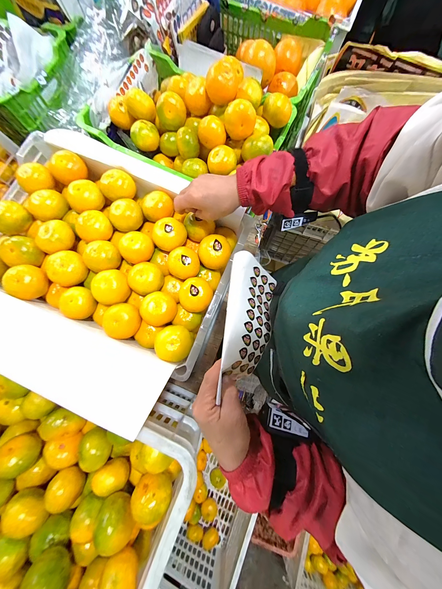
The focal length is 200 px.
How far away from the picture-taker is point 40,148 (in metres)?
0.45

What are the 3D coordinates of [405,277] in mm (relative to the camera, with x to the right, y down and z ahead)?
(164, -15, 180)

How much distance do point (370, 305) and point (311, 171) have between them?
227 mm

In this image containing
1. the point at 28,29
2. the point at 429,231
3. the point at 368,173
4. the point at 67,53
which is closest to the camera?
the point at 429,231

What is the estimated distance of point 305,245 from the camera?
0.90m

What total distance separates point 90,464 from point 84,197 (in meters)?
0.50

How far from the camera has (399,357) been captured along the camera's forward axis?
0.493 ft

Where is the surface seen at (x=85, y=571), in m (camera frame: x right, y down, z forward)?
(-0.229, 0.469, 0.343)

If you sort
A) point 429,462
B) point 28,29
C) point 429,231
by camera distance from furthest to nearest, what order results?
point 28,29
point 429,231
point 429,462

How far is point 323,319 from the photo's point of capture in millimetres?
203

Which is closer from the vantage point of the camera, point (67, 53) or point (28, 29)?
point (28, 29)

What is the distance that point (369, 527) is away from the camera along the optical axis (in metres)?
0.17

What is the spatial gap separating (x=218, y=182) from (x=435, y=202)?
0.28 m

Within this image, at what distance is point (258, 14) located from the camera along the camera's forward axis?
0.64m

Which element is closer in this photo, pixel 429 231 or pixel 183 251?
pixel 429 231

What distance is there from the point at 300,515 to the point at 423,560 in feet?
0.49

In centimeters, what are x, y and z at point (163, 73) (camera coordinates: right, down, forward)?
(-16.7, -64.4, 59.0)

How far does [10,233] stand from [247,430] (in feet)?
1.88

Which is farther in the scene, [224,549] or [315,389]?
[224,549]

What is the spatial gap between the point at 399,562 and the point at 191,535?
115.1cm

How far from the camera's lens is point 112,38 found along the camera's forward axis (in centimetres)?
58.7

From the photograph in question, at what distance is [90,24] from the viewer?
54.8 cm

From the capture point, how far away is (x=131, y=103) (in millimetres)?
471
